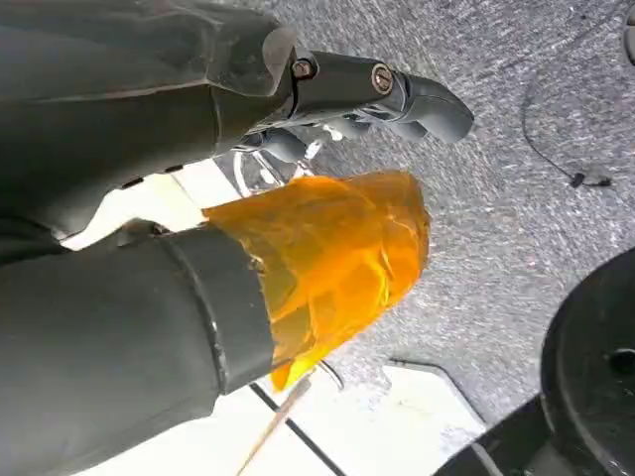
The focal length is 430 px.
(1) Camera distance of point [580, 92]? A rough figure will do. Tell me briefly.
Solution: Looks like 49cm.
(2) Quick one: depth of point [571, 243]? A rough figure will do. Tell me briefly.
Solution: 61cm, roughly.
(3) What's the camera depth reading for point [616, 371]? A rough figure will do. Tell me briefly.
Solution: Depth: 11cm.
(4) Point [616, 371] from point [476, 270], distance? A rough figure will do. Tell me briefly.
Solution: 70cm
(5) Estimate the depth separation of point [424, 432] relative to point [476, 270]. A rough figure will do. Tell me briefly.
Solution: That's about 58cm.
